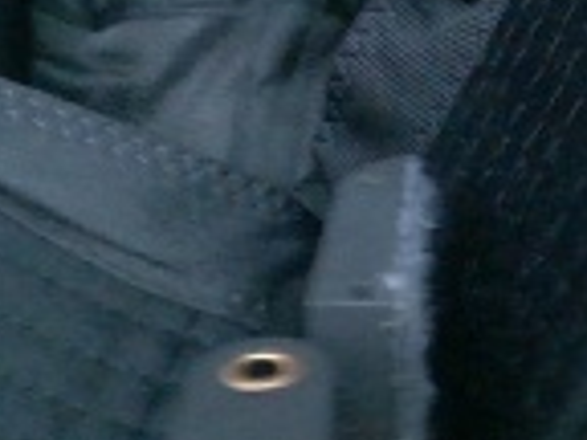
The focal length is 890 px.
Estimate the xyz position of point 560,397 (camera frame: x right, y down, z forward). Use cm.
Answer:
(2.4, 1.6, 7.6)

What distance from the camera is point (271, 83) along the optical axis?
19.0cm

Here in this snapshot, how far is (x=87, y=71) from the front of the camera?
20.3 centimetres

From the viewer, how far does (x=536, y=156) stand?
0.09 m

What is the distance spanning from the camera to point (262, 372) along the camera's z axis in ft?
0.23

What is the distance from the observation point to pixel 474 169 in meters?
0.10

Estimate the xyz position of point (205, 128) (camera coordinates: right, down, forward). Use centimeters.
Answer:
(-1.7, -1.9, 18.9)

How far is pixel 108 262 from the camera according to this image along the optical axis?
15.4 centimetres

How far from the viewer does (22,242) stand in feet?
0.50

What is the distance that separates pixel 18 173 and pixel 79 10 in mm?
71

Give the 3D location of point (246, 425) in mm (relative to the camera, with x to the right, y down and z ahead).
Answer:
(-3, 14, 64)

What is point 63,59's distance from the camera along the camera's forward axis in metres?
0.21

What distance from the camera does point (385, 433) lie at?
0.253ft
